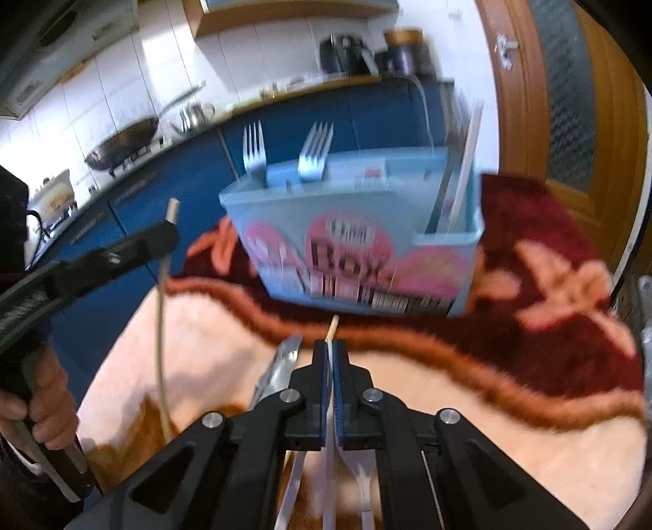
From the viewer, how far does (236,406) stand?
15.8 centimetres

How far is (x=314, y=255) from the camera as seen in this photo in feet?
0.570

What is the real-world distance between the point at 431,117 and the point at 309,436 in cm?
136.6

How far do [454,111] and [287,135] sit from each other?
689 mm

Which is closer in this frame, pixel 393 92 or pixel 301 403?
pixel 301 403

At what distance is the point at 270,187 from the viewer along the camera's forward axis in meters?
0.220

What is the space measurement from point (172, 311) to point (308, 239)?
20.8cm

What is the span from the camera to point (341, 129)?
0.770 meters

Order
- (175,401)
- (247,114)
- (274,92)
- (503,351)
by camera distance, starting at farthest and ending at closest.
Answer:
(274,92), (247,114), (175,401), (503,351)

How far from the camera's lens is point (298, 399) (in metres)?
0.075

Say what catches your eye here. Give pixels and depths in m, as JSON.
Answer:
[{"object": "thin pale stick", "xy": [332, 326], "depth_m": 0.186}, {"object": "box", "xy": [359, 244], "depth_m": 0.153}]

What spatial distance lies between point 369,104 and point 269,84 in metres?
0.564

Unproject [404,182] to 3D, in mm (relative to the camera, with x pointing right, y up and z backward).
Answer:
(59, 76, -171)

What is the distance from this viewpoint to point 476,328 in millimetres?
154

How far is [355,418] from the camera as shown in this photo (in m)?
0.072

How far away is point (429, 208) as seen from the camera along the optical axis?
0.580ft

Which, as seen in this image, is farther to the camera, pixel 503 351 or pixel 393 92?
pixel 393 92

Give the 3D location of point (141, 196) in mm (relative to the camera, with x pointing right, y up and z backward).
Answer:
(-512, 240, -520)
